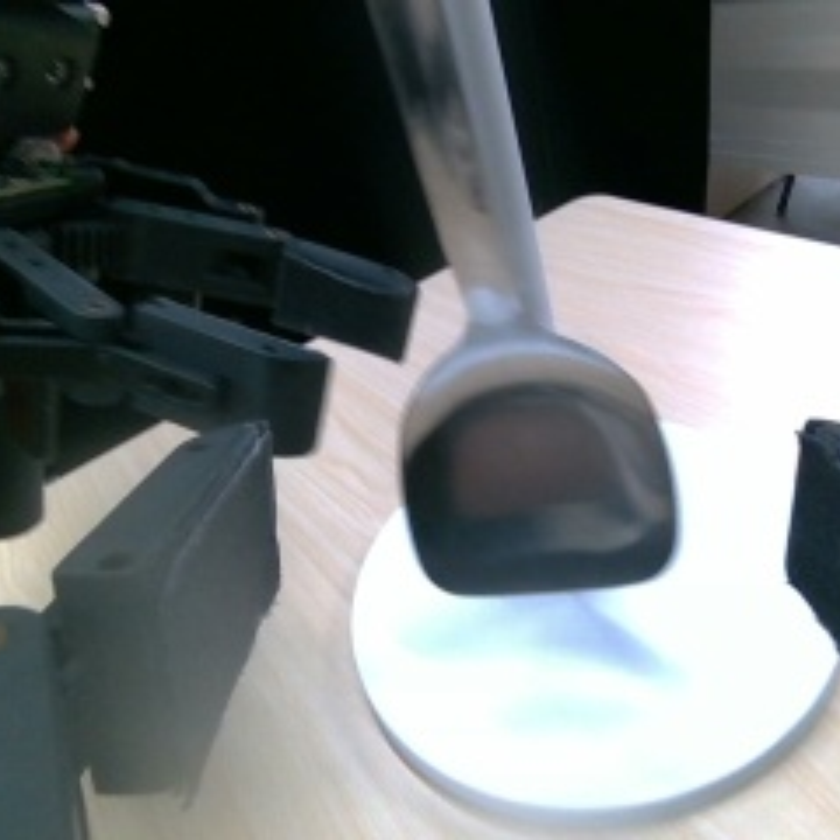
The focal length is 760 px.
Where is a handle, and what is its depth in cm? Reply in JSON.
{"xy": [477, 180], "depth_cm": 21.7}
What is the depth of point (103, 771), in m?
0.069
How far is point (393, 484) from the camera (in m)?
0.431
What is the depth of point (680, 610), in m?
0.304
